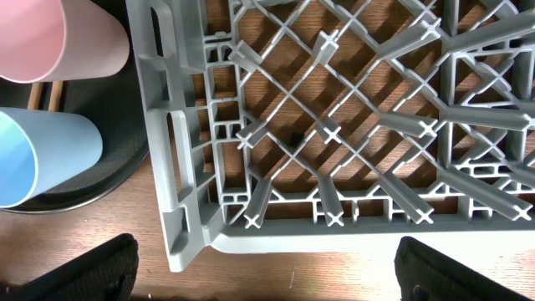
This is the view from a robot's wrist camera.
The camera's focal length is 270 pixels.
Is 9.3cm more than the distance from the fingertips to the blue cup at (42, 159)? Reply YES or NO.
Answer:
NO
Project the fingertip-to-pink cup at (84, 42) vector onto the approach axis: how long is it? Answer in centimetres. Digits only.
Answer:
12.9
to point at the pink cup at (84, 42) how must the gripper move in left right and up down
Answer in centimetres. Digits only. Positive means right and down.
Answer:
-12.7, -6.1
